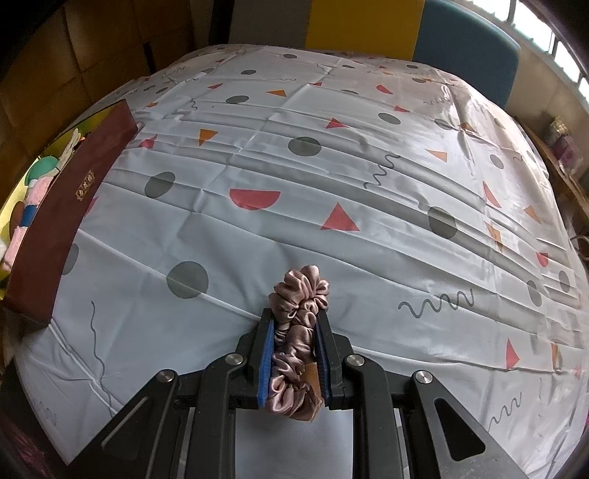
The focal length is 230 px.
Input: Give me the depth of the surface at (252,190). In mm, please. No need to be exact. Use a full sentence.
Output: In this image, the depth of the surface at (252,190) is roughly 164 millimetres.
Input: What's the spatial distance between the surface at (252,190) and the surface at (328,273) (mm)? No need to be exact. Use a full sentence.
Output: Between the surface at (252,190) and the surface at (328,273), the distance is 85 millimetres.
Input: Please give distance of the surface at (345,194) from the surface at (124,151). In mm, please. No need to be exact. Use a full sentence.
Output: distance from the surface at (345,194) to the surface at (124,151) is roughly 256 millimetres
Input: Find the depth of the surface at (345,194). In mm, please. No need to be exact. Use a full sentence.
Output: The depth of the surface at (345,194) is 165 millimetres.
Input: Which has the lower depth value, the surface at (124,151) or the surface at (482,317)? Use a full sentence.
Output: Of the surface at (124,151) and the surface at (482,317), the camera is closer to the surface at (482,317).
